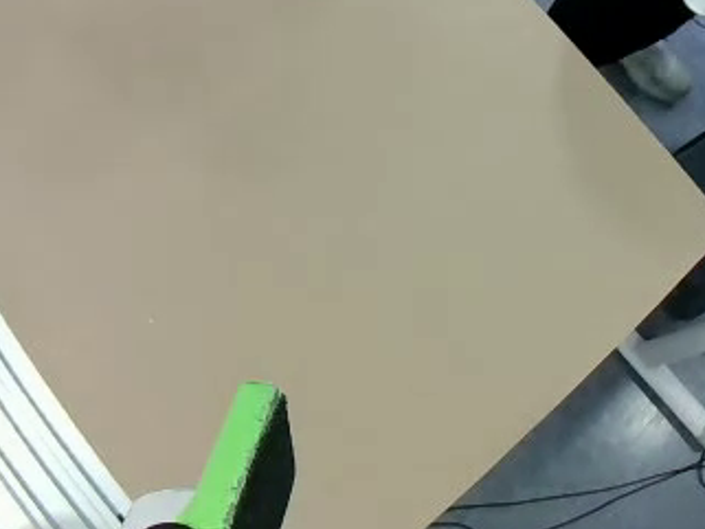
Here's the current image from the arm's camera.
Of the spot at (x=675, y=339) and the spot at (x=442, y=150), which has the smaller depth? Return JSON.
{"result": "spot at (x=442, y=150)"}
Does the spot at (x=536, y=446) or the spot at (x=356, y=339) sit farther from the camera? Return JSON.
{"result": "spot at (x=536, y=446)"}
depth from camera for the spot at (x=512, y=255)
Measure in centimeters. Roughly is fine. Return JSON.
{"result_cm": 71}
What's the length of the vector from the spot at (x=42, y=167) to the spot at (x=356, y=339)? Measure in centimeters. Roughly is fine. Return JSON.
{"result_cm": 32}
